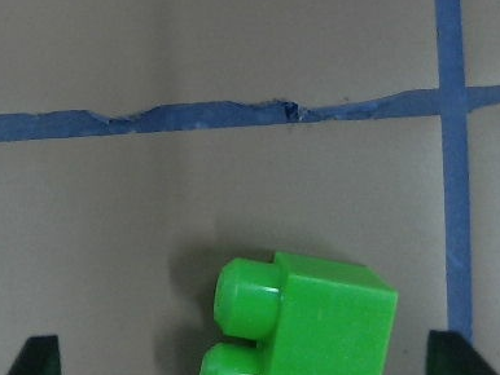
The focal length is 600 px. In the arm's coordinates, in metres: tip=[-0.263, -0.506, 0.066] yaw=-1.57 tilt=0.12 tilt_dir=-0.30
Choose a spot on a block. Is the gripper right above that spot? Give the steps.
Block: pixel (318, 317)
Spot straight below the gripper: (226, 301)
Error right in the picture: about 0.030 m
Error up in the picture: about -0.004 m
Picture right, in the arm's axes = (cos(yaw), sin(yaw)) = (cos(-1.57), sin(-1.57)) = (0.001, -1.000)
Picture up, in the arm's axes = (-sin(yaw), cos(yaw)) = (1.000, 0.001)
Move = error right * picture right + error up * picture up = 0.030 * (0.001, -1.000) + (-0.004) * (1.000, 0.001) = (-0.004, -0.030) m
New position = tip + move = (-0.263, -0.506) + (-0.004, -0.030) = (-0.267, -0.536) m
Distance to move = sqrt((-0.004)^2 + (-0.030)^2) = 0.030 m
Lined up (within 0.02 m)? 0.030 >= 0.02, so no
